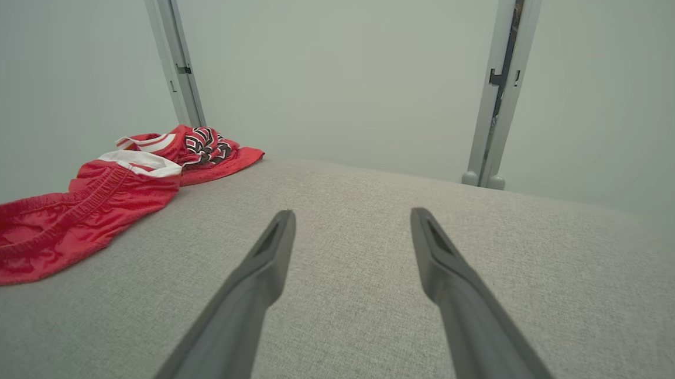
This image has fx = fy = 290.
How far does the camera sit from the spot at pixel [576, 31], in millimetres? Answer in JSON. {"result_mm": 573}
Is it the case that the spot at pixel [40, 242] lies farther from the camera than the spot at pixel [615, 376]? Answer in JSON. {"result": true}
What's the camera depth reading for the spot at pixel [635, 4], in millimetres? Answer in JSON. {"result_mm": 514}
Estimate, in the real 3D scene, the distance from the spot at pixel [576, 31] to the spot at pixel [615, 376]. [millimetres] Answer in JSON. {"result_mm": 670}
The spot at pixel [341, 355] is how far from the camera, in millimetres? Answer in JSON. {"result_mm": 214}
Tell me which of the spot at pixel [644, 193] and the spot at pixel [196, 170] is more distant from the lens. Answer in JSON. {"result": "spot at pixel [644, 193]"}
